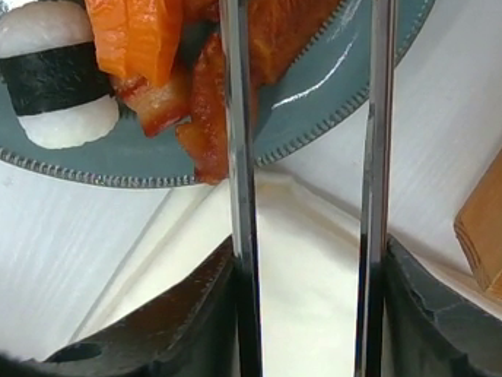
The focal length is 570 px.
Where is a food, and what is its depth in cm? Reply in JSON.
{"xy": [60, 92], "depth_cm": 18.1}
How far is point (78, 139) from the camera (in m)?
0.193
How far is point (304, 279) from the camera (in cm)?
25.2
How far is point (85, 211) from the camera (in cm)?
25.1
